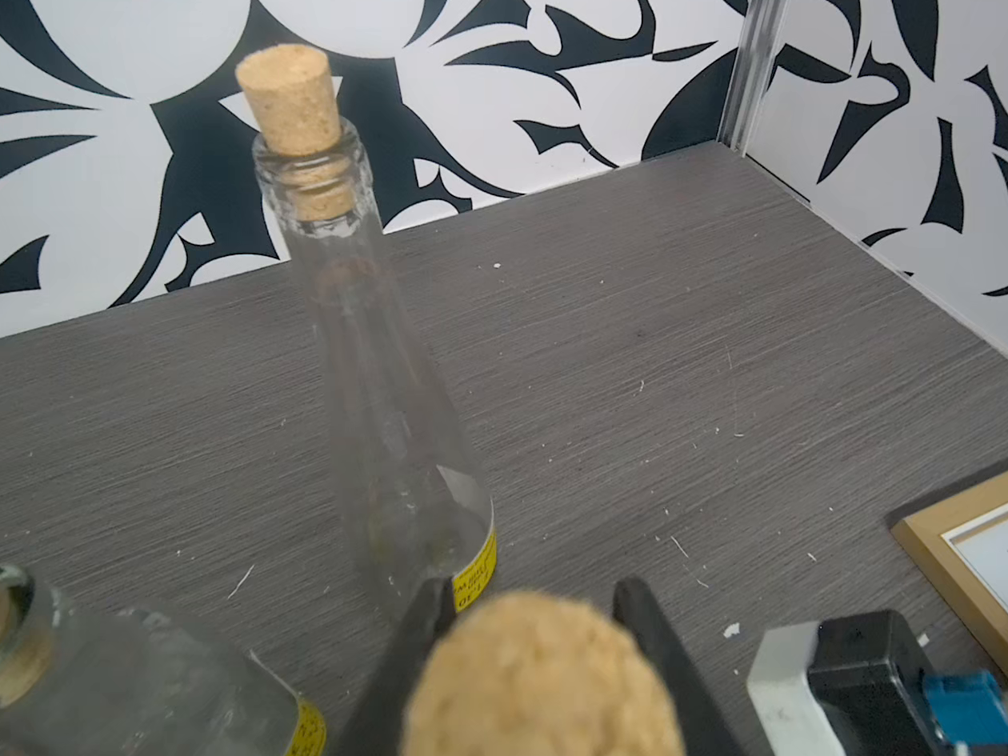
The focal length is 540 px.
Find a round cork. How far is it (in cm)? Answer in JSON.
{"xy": [538, 719], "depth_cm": 5.9}
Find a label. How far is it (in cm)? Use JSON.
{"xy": [298, 753], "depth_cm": 22.0}
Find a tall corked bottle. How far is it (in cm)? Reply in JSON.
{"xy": [416, 506], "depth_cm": 23.2}
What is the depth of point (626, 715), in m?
0.061
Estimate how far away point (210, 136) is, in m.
0.529
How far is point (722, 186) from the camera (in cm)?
70.8
